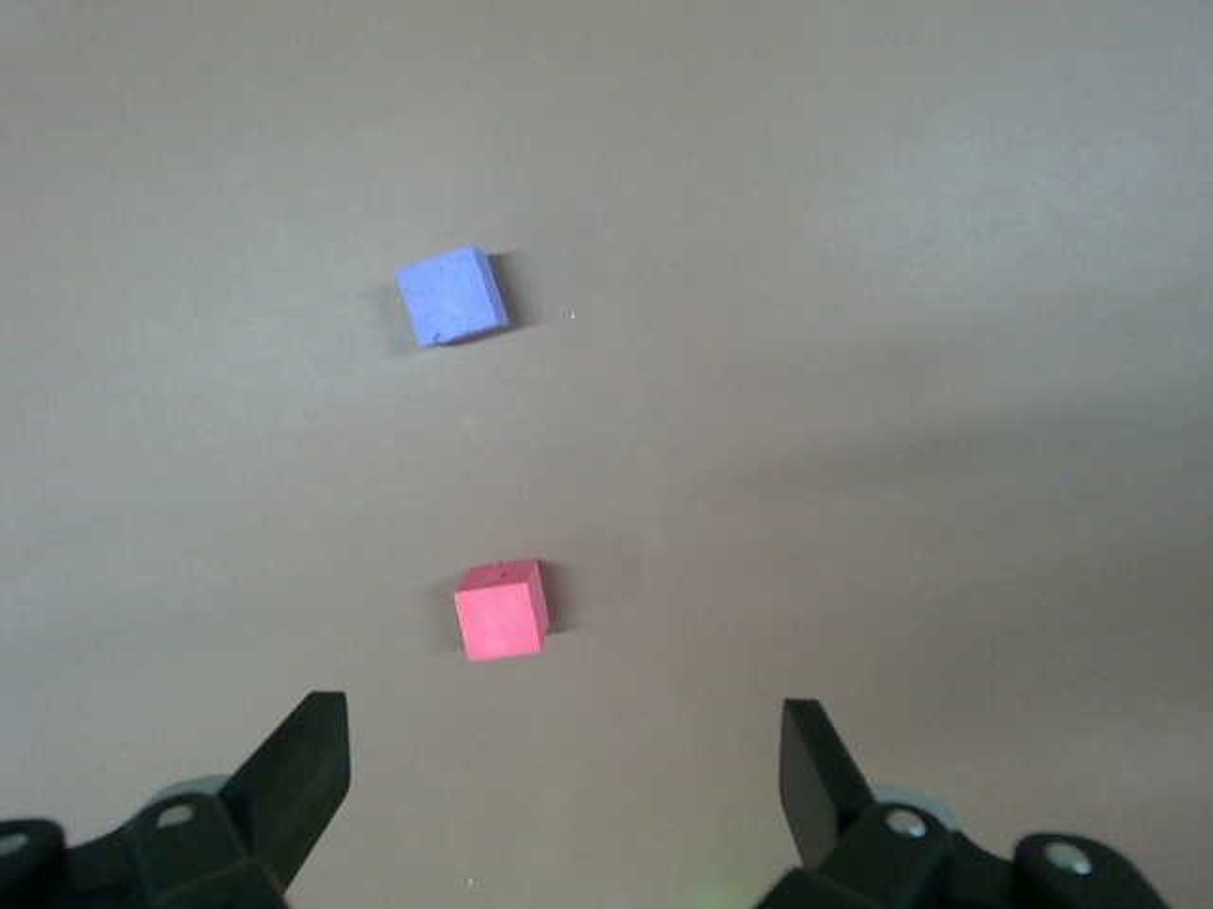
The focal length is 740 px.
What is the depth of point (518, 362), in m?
0.600
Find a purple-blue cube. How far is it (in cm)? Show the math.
Position in the image: (452, 298)
Opposite edges: (409, 311), (496, 283)
Apparent span = √((496 - 409)² + (311 - 283)²) = 91 px
Physical span ≈ 6.7 cm
Distance from the camera = focal length · physical span / apparent span = 740 · 6.7 / 91 = 54.5 cm
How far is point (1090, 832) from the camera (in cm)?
66.4
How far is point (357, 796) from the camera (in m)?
0.673
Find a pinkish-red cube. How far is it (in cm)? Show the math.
Position in the image: (499, 597)
Opposite edges: (495, 565), (508, 655)
Apparent span = √((508 - 495)² + (655 - 565)²) = 91 px
Physical span ≈ 7.4 cm
Distance from the camera = focal length · physical span / apparent span = 740 · 7.4 / 91 = 60.2 cm
